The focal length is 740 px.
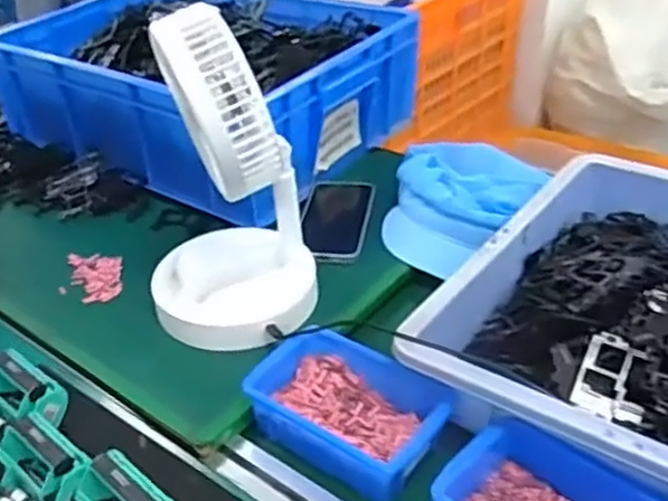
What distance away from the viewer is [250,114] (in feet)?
1.813

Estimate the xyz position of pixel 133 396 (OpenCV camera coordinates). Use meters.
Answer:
(-0.179, 0.130, 0.642)

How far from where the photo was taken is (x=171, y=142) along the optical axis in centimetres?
81.6

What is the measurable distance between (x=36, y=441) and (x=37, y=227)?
41.6 cm

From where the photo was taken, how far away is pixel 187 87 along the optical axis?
0.535 m

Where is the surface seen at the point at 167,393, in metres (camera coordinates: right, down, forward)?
(-0.146, 0.124, 0.631)

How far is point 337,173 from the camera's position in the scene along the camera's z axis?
91.3 centimetres

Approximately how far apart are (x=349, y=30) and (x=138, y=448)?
602 millimetres

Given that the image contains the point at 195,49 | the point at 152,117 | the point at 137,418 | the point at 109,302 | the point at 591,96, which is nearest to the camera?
the point at 195,49

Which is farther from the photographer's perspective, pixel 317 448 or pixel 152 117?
pixel 152 117

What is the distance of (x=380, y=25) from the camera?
3.038ft

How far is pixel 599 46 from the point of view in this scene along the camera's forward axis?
4.846ft

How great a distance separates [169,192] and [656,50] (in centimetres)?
103.1

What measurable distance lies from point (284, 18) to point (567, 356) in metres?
0.615

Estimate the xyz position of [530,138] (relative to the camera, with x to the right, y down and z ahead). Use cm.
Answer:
(42.5, -24.6, 167.5)

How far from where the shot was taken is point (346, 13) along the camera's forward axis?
957mm

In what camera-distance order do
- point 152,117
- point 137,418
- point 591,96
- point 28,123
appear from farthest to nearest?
point 591,96 → point 28,123 → point 152,117 → point 137,418

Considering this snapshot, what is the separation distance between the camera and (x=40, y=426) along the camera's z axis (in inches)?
20.17

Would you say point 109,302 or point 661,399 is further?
point 109,302

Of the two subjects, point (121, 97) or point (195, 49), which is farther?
point (121, 97)

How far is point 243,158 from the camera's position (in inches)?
22.05

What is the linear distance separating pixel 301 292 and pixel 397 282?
0.340 ft

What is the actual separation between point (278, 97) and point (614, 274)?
0.353 metres
